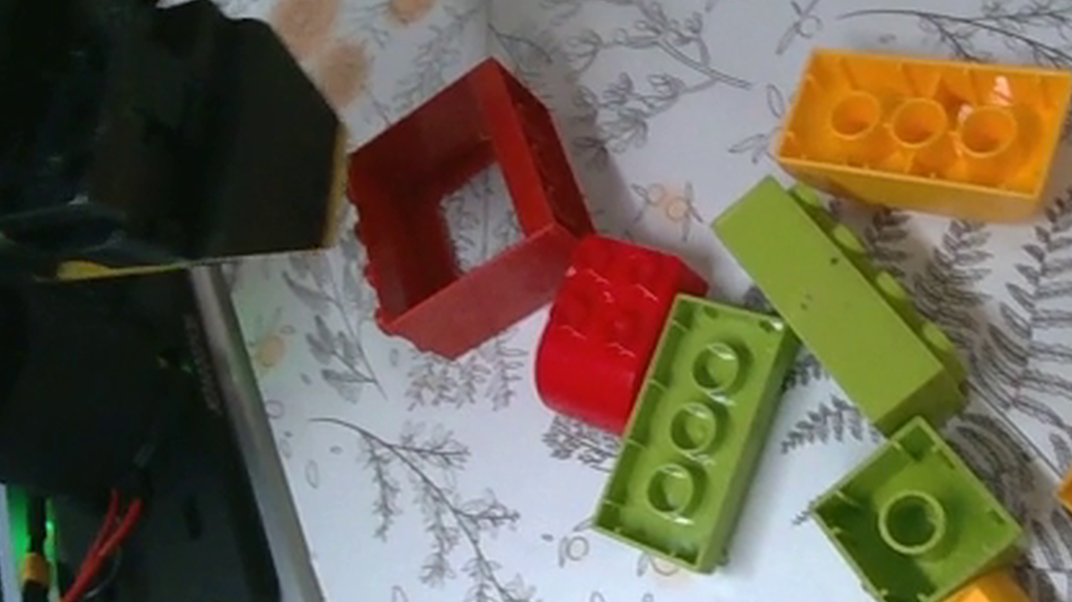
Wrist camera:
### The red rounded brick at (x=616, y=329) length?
4.8 cm

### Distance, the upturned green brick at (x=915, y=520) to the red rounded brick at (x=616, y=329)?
8.8 cm

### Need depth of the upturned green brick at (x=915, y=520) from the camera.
21.5 cm

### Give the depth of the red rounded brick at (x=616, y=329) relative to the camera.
26.0 cm

